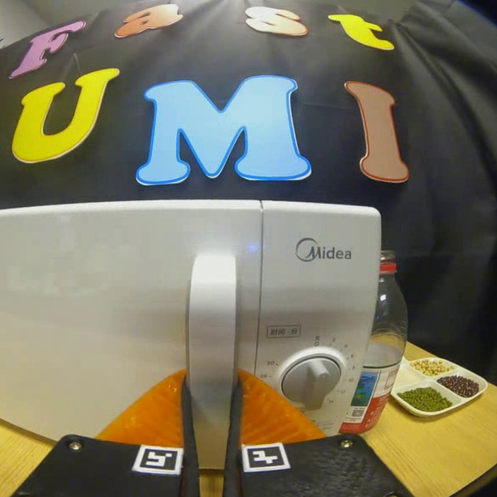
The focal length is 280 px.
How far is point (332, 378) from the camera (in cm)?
13.5
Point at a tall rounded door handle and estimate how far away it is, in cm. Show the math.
Location: (212, 346)
Opposite edges: (188, 359), (235, 360)
Size in pixels = sqrt((235 - 188)^2 + (360 - 359)^2) = 47 px
Physical size: about 2.0 cm
Distance = focal length * physical size / size in pixels = 280 * 2.0 / 47 = 11.9 cm
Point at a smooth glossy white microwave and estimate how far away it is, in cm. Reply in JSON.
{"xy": [67, 311], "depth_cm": 14.4}
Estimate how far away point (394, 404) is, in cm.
24.6
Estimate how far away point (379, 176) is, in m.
0.49
